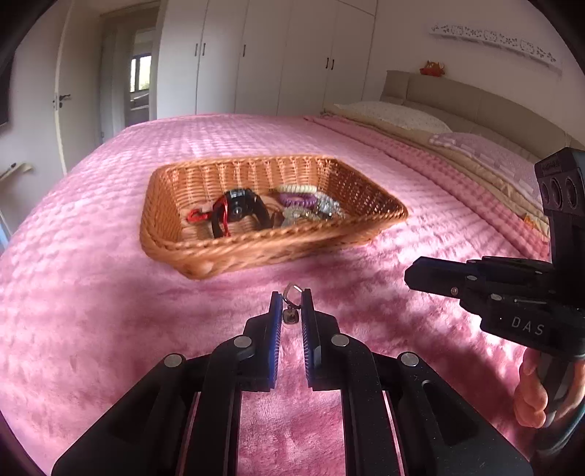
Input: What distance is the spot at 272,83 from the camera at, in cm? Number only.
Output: 168
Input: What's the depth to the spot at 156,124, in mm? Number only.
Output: 866
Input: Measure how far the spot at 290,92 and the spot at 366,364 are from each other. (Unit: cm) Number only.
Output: 227
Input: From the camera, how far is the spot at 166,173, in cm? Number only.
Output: 25
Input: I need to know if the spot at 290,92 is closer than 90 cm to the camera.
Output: No.
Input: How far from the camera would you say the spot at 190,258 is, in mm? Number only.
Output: 143
